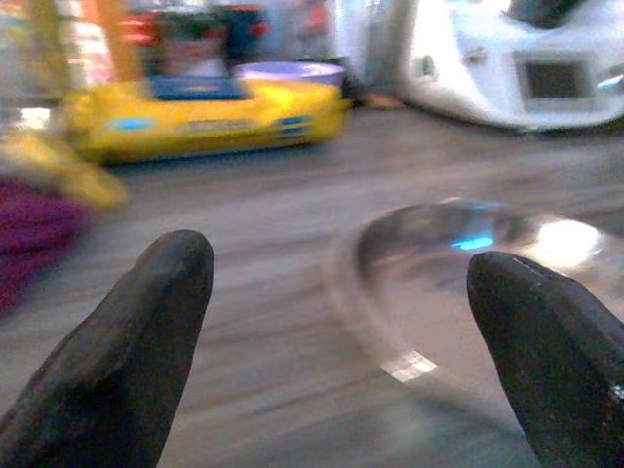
Can you tell how far the point at (x=355, y=240) is from the camera (cm)? Leave out the unit.
20.3
The point at (x=182, y=282) and the point at (x=496, y=93): distance (cm)? Leave out the unit.
49.8
Compare the point at (x=182, y=282) with the point at (x=498, y=118): which one is closer to the camera?
point at (x=182, y=282)
